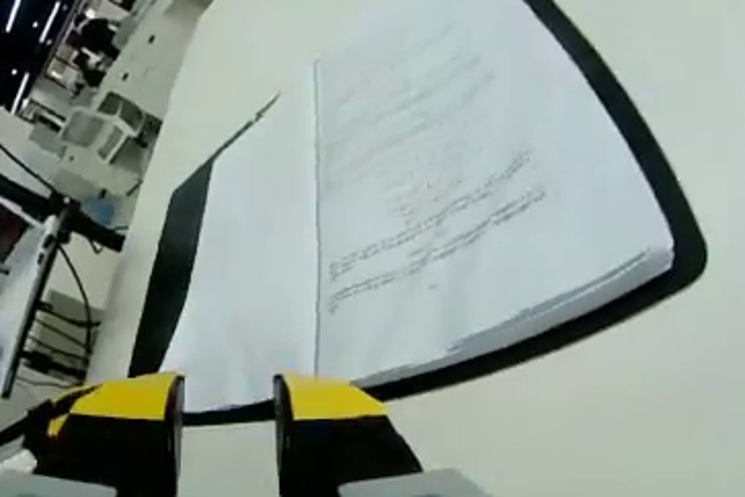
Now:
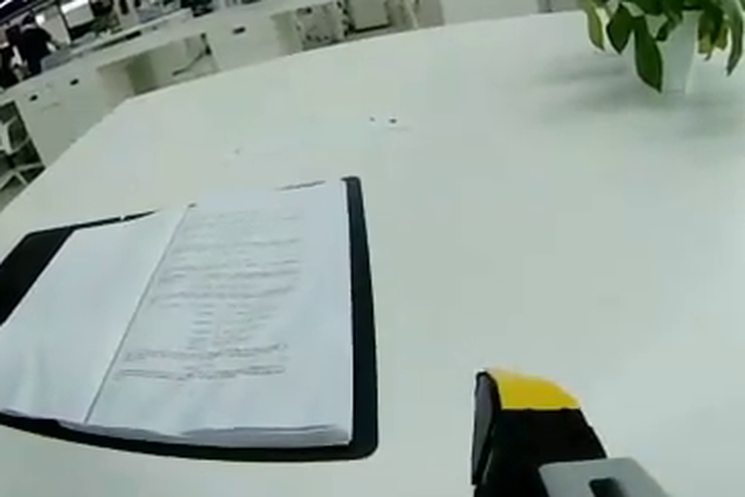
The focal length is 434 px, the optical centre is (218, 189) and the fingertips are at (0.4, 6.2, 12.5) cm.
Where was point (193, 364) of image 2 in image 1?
[419, 244]
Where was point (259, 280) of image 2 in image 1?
[438, 94]
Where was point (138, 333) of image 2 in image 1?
[332, 237]
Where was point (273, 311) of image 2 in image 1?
[482, 121]
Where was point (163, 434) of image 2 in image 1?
[424, 361]
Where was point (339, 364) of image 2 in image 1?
[606, 148]
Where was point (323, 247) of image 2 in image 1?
[489, 13]
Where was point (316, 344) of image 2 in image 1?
[560, 135]
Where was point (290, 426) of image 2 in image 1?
[593, 277]
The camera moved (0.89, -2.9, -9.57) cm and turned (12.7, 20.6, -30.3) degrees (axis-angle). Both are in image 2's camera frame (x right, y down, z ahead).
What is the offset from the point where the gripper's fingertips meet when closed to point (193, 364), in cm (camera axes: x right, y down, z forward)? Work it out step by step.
In image 1: (419, 244)
Lens distortion: too large to triangulate
Depth by eye ≈ 29.5 cm
Right of the camera ≈ -1.8 cm
Down from the camera ≈ 12.6 cm
Offset = (right, down, depth) - fingertips = (-1.8, 12.6, 29.5) - (0.4, 6.2, 12.5) = (-2.2, 6.4, 17.0) cm
If I closed now, would that point be between the fingertips? no
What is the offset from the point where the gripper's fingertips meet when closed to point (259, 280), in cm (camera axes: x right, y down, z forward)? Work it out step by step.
In image 1: (438, 94)
Lens distortion: large, but it mostly cancels out here
Corrected for the turn = (438, 94) rotated by (-12.7, -20.6, 30.3) degrees = (263, 265)
Parallax in y = 265 - 280 = -15 px
Pixels from centre = 265 - 189 = 76 px
Depth = (focal length · move down - pixels from centre · move ahead) / parallax = (434 · (-2.9) - 76 · (-9.57)) / (-15) = (-1258.6 - (-727.32)) / (-15) = -531.28 / (-15) = 35.4 cm
Right of the camera = (x - centre x) · depth / focal length = (259 - 218) · 35.4 / 434 = 3.3 cm
Down from the camera = (y - centre y) · depth / focal length = (280 - 189) · 35.4 / 434 = 7.4 cm
Offset = (right, down, depth) - fingertips = (3.3, 7.4, 35.4) - (0.4, 6.2, 12.5) = (2.9, 1.2, 22.9) cm
If I closed now, would that point be between the fingertips? no
